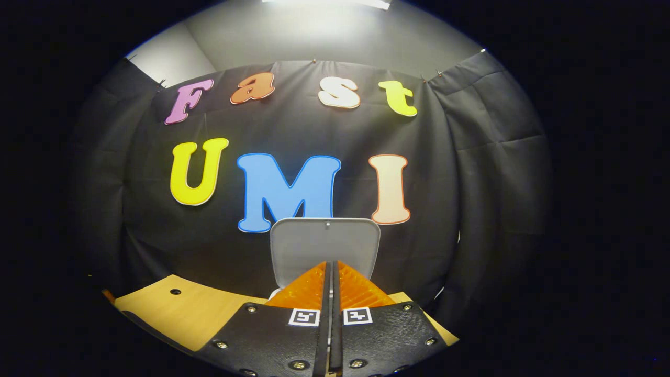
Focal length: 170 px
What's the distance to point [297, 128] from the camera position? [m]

0.565 meters.

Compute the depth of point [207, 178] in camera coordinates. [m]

0.487 meters.

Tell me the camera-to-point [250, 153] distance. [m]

0.526 meters.

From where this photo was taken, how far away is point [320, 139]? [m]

0.577 meters.

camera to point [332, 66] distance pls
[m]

0.618 meters.

